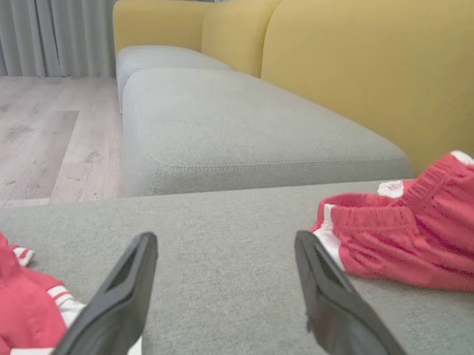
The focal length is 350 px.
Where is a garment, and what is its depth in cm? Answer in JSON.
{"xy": [443, 228], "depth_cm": 24.3}
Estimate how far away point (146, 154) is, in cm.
61.9
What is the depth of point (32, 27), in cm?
291.5
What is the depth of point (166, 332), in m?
0.20
